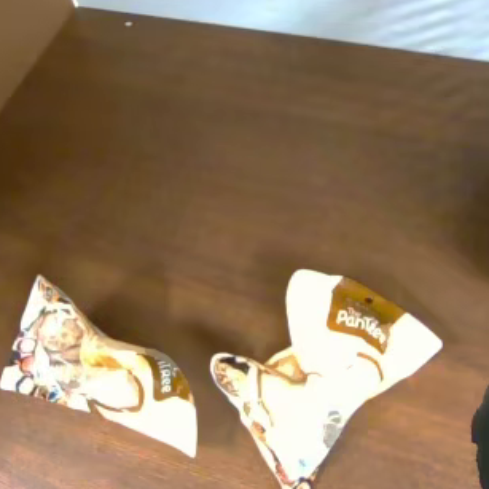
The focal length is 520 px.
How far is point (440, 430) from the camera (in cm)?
46.7
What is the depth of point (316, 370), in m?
0.48
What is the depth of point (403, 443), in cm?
46.6
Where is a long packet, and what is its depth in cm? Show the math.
Pixel: (365, 344)
Edge pixels: (253, 437), (377, 294)
Span in the image = √((377 − 253)² + (437 − 294)²) = 189 px
True span ≈ 17.6 cm
Distance from the camera = focal length × true span ÷ span in the image = 520 × 17.6 ÷ 189 = 48.4 cm
